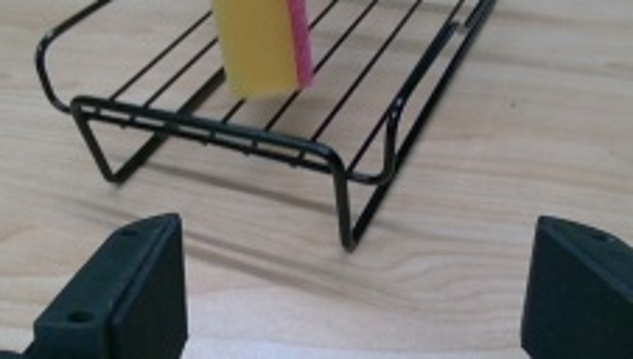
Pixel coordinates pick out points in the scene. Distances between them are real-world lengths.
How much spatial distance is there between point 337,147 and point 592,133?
0.332 feet

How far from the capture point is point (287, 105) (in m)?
0.28

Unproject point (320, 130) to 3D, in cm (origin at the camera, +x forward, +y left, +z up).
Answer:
(26.5, -0.2, 2.1)

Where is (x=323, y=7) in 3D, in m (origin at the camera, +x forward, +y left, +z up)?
(0.357, -0.004, 0.097)

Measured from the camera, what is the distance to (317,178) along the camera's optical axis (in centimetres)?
24.2

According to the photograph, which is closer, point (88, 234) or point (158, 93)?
point (88, 234)

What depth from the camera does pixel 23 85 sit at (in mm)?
328

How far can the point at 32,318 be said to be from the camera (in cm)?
20.5

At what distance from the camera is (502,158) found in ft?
0.78

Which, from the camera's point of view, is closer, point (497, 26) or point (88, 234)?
point (88, 234)

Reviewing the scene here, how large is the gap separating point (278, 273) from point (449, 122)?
10.3 cm

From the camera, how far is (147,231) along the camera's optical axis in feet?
0.31

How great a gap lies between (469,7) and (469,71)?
64 millimetres

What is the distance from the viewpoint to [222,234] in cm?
22.5

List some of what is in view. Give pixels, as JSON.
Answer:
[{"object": "black wire rack", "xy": [275, 119]}]

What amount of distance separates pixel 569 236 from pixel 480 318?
0.321 ft

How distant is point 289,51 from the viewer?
0.21 meters

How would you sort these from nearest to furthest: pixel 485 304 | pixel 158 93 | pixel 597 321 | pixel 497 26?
1. pixel 597 321
2. pixel 485 304
3. pixel 158 93
4. pixel 497 26
